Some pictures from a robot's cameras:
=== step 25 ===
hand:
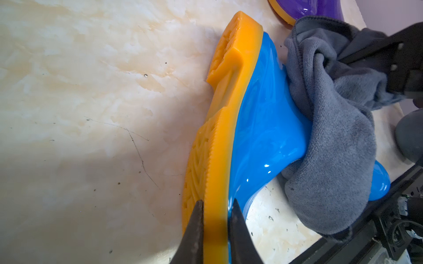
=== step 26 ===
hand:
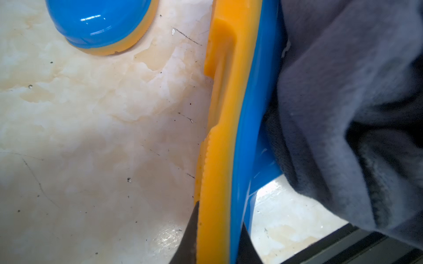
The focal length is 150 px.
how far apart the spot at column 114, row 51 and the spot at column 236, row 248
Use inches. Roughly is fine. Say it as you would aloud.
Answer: seven inches
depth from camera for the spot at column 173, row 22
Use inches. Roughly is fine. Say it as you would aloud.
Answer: six inches
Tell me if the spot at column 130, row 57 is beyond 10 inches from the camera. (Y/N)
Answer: N
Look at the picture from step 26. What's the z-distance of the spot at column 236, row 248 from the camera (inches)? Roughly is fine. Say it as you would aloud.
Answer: two inches
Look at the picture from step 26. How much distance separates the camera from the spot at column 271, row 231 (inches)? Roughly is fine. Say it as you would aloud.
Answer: five inches
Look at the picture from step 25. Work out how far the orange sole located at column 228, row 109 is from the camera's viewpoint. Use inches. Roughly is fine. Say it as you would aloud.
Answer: four inches
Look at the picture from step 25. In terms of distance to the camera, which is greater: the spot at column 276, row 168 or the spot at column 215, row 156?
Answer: the spot at column 276, row 168
